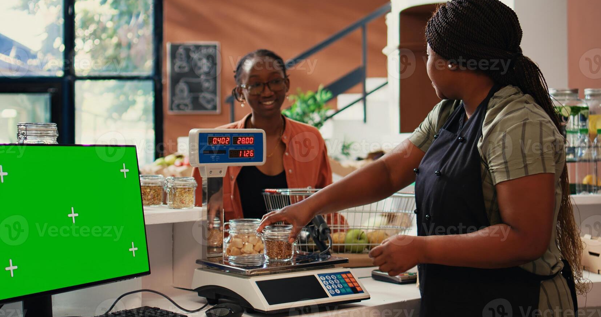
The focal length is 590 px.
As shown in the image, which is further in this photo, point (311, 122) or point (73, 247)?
point (311, 122)

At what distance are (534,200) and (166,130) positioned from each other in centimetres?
647

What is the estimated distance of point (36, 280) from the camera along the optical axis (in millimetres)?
1175

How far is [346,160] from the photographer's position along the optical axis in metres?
5.56

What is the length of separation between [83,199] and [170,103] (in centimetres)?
608

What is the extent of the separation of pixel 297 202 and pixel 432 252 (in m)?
0.45

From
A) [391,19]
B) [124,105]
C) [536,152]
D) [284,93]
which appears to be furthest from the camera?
[124,105]

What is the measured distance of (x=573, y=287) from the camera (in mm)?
1348

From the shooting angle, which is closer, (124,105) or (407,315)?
(407,315)

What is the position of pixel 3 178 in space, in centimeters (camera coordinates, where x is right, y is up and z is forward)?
(-58, -4, 115)

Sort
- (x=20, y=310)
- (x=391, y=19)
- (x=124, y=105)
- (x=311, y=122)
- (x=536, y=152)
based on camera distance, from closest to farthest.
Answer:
(x=536, y=152), (x=20, y=310), (x=391, y=19), (x=311, y=122), (x=124, y=105)

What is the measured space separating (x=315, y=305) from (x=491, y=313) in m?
0.40

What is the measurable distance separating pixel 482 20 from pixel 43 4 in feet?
23.0

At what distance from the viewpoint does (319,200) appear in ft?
5.20

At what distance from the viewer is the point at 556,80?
2.79 m

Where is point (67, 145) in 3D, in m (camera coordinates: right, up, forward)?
(-0.52, 0.03, 1.32)

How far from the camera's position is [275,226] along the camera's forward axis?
1.49 m

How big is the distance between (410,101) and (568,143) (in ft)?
4.26

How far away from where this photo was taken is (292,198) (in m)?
1.84

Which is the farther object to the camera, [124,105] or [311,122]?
[124,105]

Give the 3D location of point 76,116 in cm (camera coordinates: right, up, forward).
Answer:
(-274, 51, 723)

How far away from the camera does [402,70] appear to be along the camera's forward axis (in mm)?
3476

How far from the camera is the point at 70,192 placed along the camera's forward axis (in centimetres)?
129
